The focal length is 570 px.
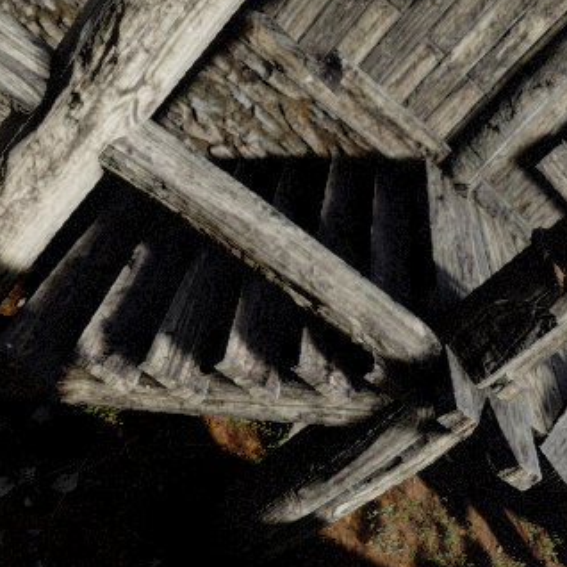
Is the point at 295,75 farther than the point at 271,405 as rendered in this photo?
Yes

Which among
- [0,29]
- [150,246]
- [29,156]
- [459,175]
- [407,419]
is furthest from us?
[459,175]

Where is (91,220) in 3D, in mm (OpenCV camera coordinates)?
(-1297, -463, 4103)

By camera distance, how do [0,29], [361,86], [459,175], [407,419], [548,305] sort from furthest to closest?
[459,175] > [361,86] > [407,419] > [548,305] > [0,29]

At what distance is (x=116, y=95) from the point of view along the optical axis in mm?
2259

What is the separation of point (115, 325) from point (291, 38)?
245 centimetres

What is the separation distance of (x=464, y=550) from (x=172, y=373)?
4.42 metres

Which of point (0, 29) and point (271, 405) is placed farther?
point (271, 405)

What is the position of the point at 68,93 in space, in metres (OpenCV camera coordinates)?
(-0.84, -0.76, 2.28)

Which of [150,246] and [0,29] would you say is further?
[150,246]

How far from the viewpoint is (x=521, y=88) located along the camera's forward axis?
164 inches

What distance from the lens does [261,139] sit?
4.73 meters

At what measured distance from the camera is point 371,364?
9.91 ft

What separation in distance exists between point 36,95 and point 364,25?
2.65 metres

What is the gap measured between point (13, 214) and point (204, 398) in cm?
131

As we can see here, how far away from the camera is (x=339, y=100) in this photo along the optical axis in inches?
174

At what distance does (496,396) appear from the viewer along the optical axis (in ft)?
10.4

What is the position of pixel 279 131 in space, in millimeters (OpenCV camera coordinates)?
(-29, -1283, 4671)

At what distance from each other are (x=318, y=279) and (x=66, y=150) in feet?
4.10

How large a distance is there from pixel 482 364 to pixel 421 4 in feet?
8.75

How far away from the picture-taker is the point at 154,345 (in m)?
3.19

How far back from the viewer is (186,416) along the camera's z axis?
5017mm

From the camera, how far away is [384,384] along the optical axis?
10.00ft
